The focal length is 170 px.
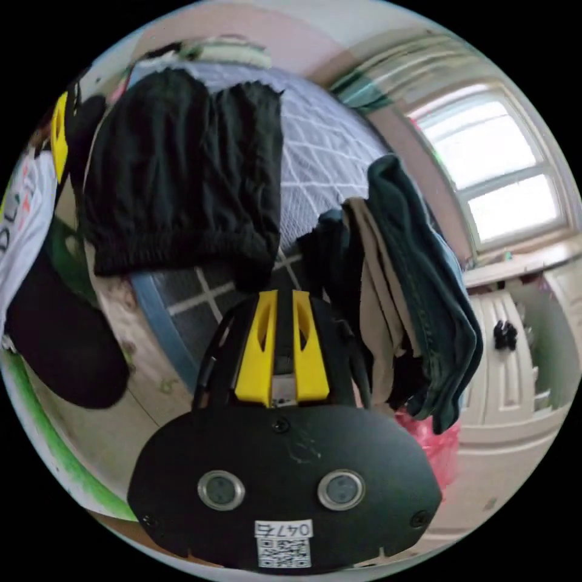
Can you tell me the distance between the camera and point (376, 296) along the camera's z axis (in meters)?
0.190

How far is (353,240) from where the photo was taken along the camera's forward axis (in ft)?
0.638

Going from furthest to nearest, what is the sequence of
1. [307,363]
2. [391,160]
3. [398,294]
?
[398,294] → [391,160] → [307,363]

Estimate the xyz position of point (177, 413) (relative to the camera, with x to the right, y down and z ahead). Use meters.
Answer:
(-0.166, 0.171, 0.174)

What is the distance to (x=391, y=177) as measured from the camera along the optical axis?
12.6 centimetres

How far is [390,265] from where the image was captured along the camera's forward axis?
0.176m

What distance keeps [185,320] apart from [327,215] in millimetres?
254

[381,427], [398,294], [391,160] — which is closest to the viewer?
[381,427]

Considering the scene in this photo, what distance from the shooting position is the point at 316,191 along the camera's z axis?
42.4 centimetres

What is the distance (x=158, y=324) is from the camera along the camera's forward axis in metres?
0.192

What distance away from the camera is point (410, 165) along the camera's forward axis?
109.7 cm

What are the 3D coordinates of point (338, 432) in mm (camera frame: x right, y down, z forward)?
(14, 43, 42)

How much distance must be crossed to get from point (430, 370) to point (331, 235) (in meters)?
0.219

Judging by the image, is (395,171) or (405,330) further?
(405,330)

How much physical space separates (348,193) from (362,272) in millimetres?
482

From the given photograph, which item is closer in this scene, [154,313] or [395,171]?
[395,171]

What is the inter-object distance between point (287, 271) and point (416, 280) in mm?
229

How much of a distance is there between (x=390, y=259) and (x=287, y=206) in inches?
10.82

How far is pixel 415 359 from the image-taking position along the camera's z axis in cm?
18.5

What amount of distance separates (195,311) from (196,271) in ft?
0.197

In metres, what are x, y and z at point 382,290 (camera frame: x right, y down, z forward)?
(0.107, -0.005, 0.186)

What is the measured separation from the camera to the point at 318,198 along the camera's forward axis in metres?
0.424
